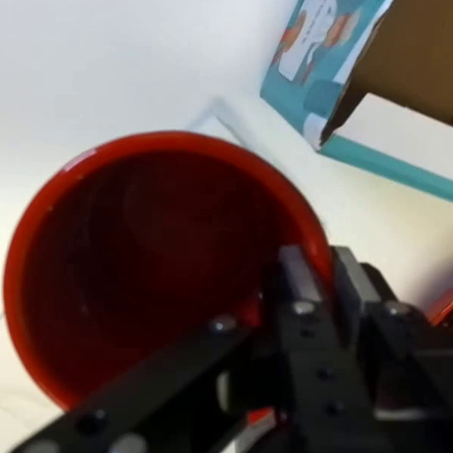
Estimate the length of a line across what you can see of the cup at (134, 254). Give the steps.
Physical size ~ 9.2 cm
Edge pixels: (4, 314), (290, 183)
Size in the image = sqrt((290 - 4)**2 + (314 - 183)**2) = 315 px
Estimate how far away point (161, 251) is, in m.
0.24
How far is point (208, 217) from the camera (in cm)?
23.0
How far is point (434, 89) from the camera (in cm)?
42.0
